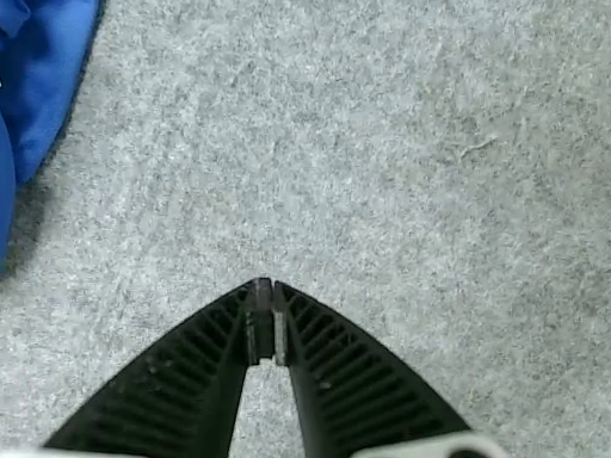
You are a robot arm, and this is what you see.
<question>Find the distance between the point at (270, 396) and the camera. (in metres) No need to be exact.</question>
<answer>0.28 m</answer>
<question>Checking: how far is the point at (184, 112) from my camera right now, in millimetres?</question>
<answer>241 mm</answer>
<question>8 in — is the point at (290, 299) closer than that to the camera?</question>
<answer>yes</answer>
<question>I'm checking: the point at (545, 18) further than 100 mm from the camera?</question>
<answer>yes</answer>
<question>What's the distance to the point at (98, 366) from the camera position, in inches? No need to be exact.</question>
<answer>11 in</answer>
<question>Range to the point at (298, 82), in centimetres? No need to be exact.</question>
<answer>24 cm</answer>
